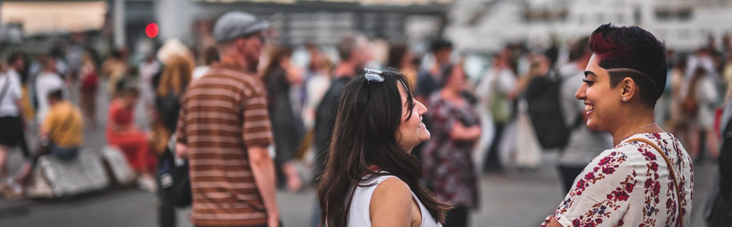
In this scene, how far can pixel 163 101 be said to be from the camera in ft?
18.3

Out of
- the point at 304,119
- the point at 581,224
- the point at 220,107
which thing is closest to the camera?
the point at 581,224

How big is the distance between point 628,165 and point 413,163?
0.61m

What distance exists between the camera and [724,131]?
3.62 m

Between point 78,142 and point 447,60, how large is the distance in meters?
4.36

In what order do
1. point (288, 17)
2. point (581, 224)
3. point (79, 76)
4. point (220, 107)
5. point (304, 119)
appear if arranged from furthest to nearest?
1. point (288, 17)
2. point (79, 76)
3. point (304, 119)
4. point (220, 107)
5. point (581, 224)

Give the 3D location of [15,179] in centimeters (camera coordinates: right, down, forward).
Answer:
(-418, 79, 938)

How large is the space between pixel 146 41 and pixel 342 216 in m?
37.9

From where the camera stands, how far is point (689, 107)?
1159 centimetres

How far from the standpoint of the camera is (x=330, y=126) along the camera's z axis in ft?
8.74

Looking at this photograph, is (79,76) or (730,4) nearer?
(730,4)

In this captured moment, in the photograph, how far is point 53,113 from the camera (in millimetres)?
9062

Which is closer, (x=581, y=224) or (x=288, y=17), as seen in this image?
(x=581, y=224)

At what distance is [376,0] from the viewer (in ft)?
152

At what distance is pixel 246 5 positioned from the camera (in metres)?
35.8

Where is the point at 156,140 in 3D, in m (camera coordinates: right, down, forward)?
(-2.01, 0.26, 7.54)

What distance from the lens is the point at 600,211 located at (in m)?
2.13

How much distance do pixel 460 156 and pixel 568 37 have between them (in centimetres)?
1419

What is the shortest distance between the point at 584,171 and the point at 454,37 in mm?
18124

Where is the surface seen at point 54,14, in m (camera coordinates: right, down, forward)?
(-16.87, -5.37, 42.59)

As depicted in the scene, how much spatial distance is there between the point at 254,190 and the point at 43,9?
42.2 m

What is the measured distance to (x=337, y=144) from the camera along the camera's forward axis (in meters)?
2.39
